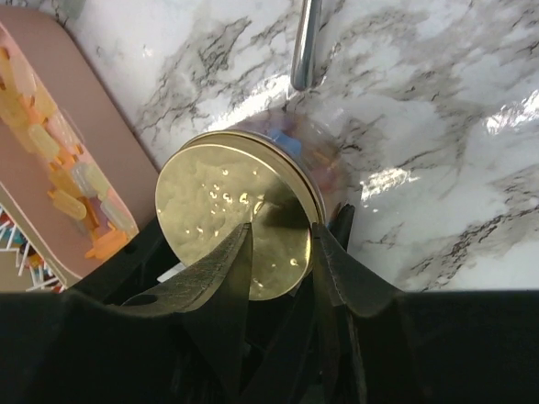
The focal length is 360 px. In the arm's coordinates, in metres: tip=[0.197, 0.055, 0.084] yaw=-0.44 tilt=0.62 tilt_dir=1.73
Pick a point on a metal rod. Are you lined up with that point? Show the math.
Metal rod: at (303, 63)
Going straight down, the gripper lands at: (289, 224)
Offset right in the picture ≈ -0.010 m, after correcting for the viewing angle (in raw pixels, the point is right of the landing spot)
Offset up in the picture ≈ 0.064 m
Picture right, in the arm's axes = (cos(yaw), sin(yaw)) = (cos(-0.44), sin(-0.44)) = (0.905, -0.426)
Picture up, in the arm's axes = (-sin(yaw), cos(yaw)) = (0.426, 0.905)
Move = offset right × picture right + offset up × picture up = -0.010 × (0.905, -0.426) + 0.064 × (0.426, 0.905) = (0.018, 0.062) m
Goal = tip + move = (0.197, 0.055) + (0.018, 0.062) = (0.215, 0.117) m
Distance to move = √(0.018² + 0.062²) = 0.065 m
Lined up (within 0.02 m)? 0.065 ≥ 0.02, so no
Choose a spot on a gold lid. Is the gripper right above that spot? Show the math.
Gold lid: at (227, 179)
Going straight down, the gripper lands at: (289, 224)
Offset right in the picture ≈ -0.028 m
Offset up in the picture ≈ 0.018 m
Picture right, in the arm's axes = (cos(yaw), sin(yaw)) = (cos(-0.44), sin(-0.44)) = (0.905, -0.426)
Picture up, in the arm's axes = (-sin(yaw), cos(yaw)) = (0.426, 0.905)
Move = offset right × picture right + offset up × picture up = -0.028 × (0.905, -0.426) + 0.018 × (0.426, 0.905) = (-0.018, 0.028) m
Goal = tip + move = (0.197, 0.055) + (-0.018, 0.028) = (0.179, 0.083) m
Distance to move = √((-0.018)² + 0.028²) = 0.033 m
Lined up (within 0.02 m)? 0.033 ≥ 0.02, so no
